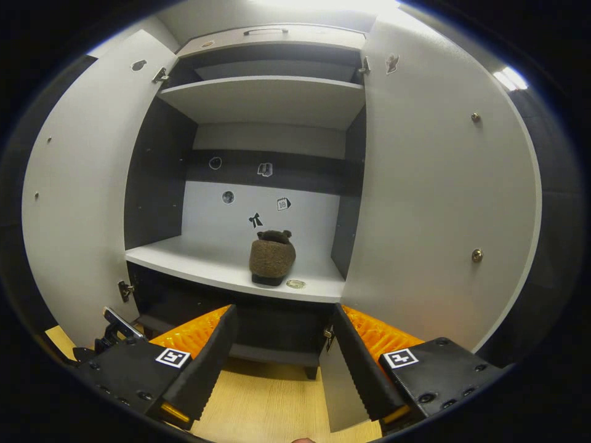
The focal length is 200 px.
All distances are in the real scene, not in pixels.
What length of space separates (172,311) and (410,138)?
63.2cm

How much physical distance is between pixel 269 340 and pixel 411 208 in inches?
16.91

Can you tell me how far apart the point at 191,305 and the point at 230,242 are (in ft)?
0.845

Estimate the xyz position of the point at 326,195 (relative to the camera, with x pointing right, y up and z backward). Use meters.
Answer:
(0.094, 0.087, -0.583)

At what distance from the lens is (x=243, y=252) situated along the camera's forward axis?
542 millimetres

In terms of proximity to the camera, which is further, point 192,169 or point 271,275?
point 192,169

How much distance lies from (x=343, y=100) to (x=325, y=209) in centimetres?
35.6

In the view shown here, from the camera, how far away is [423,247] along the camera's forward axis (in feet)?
0.438

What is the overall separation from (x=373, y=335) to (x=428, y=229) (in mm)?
100

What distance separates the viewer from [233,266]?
411 mm

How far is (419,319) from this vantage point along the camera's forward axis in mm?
112

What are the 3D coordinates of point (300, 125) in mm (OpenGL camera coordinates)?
(19, 339, -549)

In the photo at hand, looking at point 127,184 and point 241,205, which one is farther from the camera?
point 241,205

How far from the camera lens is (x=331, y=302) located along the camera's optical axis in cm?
30.5

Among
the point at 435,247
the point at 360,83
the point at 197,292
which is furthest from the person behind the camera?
the point at 197,292

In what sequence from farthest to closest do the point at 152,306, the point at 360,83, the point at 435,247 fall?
the point at 152,306
the point at 360,83
the point at 435,247

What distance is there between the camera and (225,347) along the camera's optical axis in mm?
95

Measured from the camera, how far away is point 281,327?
443mm

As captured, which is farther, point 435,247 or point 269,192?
point 269,192

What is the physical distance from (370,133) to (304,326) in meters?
0.519

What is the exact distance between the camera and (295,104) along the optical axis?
0.421 meters

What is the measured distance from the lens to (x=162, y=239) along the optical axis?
0.497 metres

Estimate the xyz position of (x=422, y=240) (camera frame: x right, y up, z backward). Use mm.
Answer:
(105, -17, -137)
